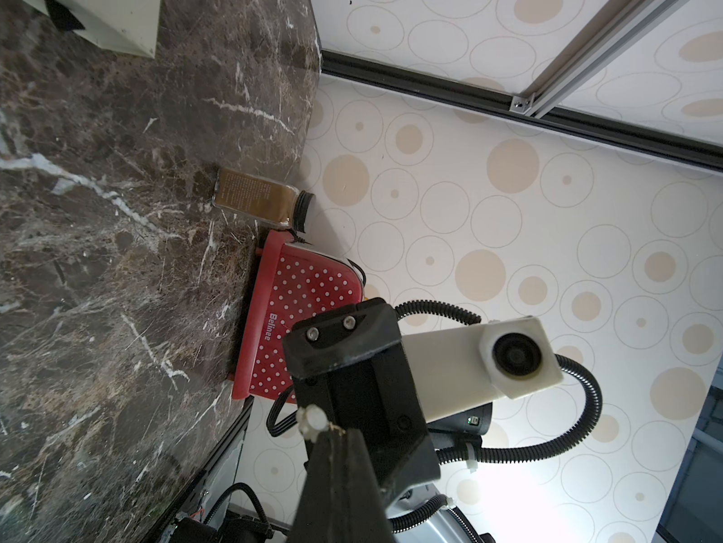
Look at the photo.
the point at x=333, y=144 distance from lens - 67.5 centimeters
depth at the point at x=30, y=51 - 13.1 centimeters
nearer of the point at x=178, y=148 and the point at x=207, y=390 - the point at x=178, y=148
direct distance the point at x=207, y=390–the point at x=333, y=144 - 52.1 centimeters
